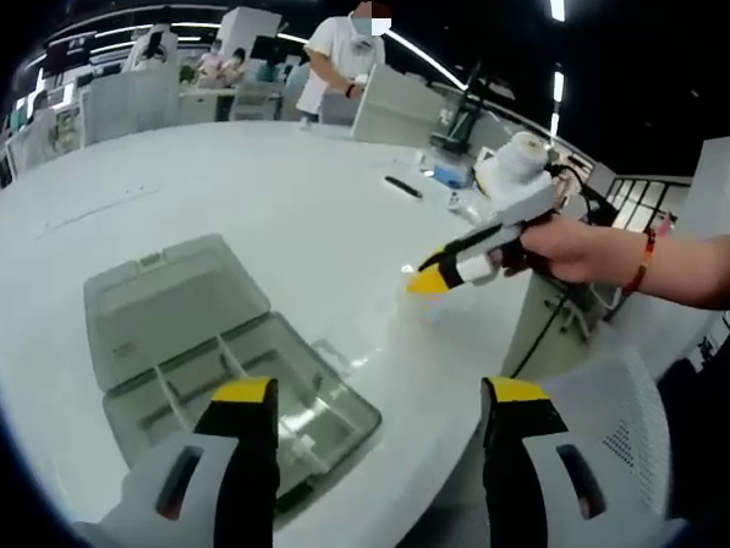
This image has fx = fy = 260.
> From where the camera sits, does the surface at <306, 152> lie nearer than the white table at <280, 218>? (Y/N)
N
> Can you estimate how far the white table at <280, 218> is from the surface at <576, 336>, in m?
approximately 2.831 metres
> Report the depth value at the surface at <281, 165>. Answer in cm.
approximately 55.8 centimetres
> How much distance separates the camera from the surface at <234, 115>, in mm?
approximately 2239 millimetres
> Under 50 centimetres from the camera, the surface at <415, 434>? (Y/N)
Y
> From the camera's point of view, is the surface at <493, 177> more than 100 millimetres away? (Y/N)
Y
